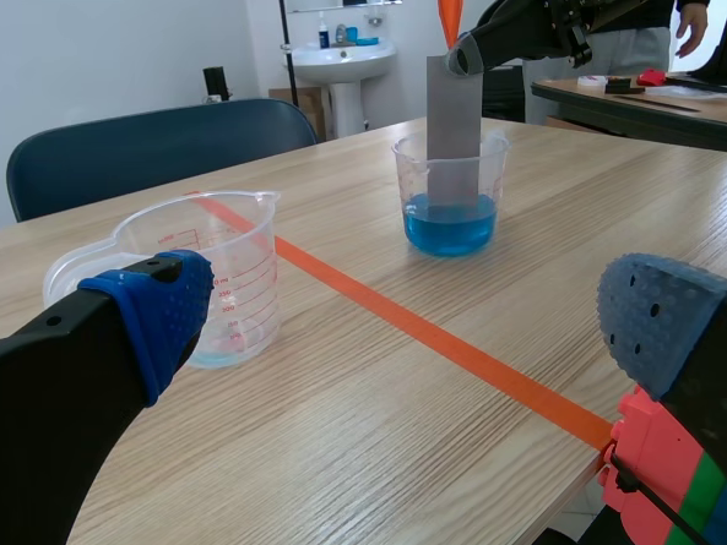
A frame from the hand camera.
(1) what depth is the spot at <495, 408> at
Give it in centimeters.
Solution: About 24.9 cm from the camera.
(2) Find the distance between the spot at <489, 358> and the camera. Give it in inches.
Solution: Its depth is about 11.2 in.
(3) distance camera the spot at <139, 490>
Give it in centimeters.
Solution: It's 21.6 cm away.
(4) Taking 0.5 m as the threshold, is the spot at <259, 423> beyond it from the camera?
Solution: no
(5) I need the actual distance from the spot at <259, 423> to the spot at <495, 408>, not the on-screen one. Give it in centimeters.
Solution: The distance is about 12.3 cm.
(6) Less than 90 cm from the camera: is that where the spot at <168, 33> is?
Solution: no
